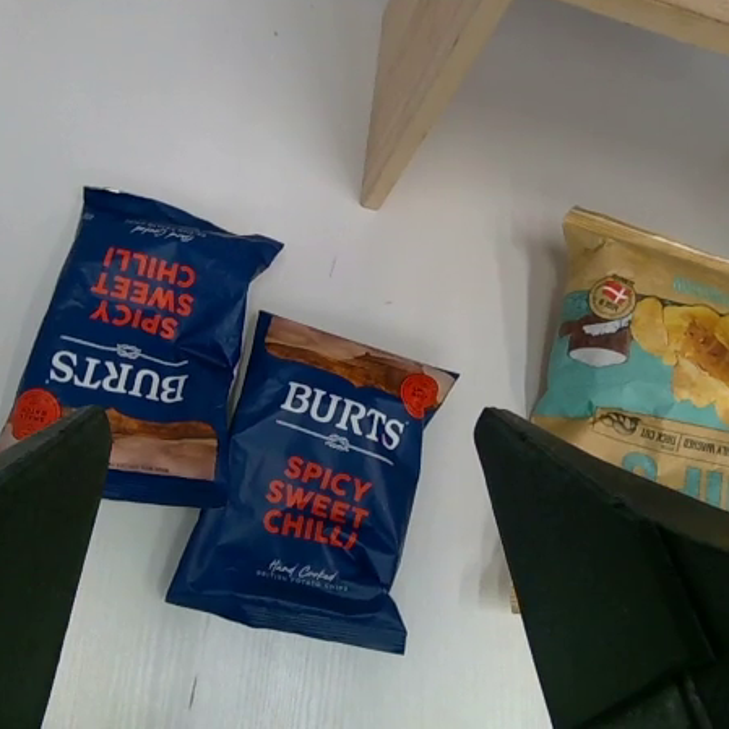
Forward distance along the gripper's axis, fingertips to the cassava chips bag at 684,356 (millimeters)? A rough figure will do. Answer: Approx. 174 mm.
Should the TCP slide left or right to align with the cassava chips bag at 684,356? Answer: Right.
